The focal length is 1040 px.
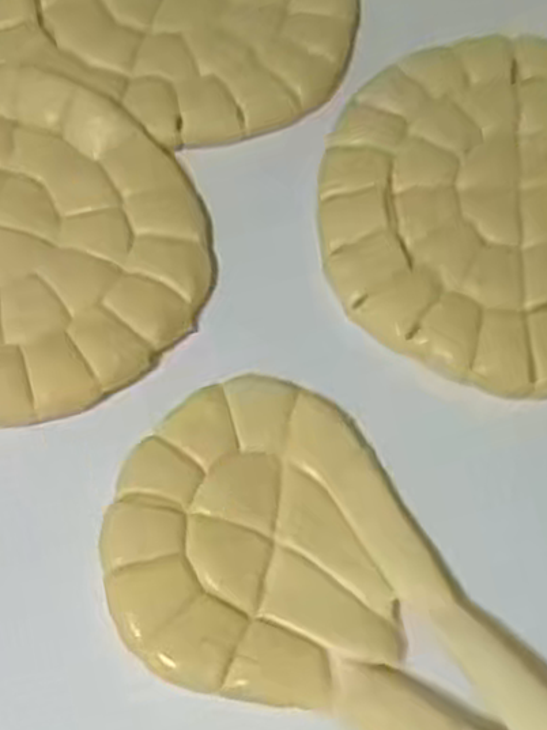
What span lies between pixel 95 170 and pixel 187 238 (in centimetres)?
8.9

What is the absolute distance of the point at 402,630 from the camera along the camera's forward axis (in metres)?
0.595

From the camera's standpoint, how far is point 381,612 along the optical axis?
0.600 meters

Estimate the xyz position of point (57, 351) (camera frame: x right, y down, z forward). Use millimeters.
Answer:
(-140, -9, 675)

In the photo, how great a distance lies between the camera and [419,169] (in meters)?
0.781

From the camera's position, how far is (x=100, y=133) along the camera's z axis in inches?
30.70

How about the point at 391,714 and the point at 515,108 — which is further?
the point at 515,108

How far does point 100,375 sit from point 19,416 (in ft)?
0.190

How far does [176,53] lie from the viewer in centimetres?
83.5

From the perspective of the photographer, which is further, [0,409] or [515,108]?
[515,108]

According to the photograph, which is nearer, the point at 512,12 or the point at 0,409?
the point at 0,409

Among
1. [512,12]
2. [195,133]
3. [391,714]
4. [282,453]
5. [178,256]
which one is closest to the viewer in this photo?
[391,714]

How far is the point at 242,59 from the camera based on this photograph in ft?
2.741

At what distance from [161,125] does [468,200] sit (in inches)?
9.05

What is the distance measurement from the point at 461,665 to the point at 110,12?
0.570 m

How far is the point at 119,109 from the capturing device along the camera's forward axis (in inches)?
31.34

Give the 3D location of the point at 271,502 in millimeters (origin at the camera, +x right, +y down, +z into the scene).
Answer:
(-1, 84, 636)

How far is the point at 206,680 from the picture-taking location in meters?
0.580

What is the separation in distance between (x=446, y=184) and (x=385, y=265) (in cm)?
8.5

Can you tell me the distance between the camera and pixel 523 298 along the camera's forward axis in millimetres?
732

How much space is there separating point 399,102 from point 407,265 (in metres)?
0.146

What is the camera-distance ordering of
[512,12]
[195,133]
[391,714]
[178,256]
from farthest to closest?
[512,12], [195,133], [178,256], [391,714]

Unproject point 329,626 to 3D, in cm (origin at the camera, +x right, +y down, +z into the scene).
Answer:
(3.3, 15.1, 59.4)
